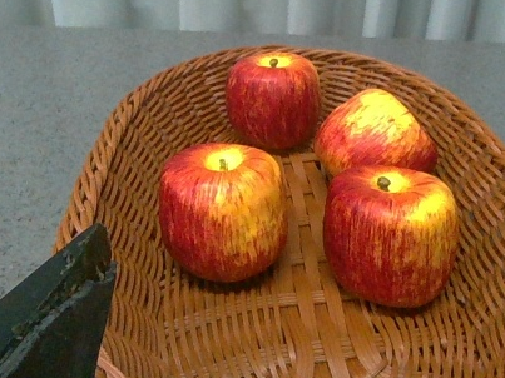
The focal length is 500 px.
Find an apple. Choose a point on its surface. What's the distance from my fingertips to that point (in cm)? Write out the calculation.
Where the fingertips would meet: at (316, 214), depth ≈ 10.2 cm
Apple: at (392, 228), depth ≈ 22.7 cm
Ahead = object depth - fingertip depth = 22.7 - 10.2 = 12.5 cm
Right of the fingertips ≈ 4.8 cm
Down from the fingertips ≈ 2.9 cm
Straight-line distance = √(ahead² + right² + down²) = √(12.5² + 4.8² + 2.9²) = 13.7 cm
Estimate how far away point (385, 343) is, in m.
0.237
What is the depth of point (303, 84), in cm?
34.9
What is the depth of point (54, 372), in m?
0.073
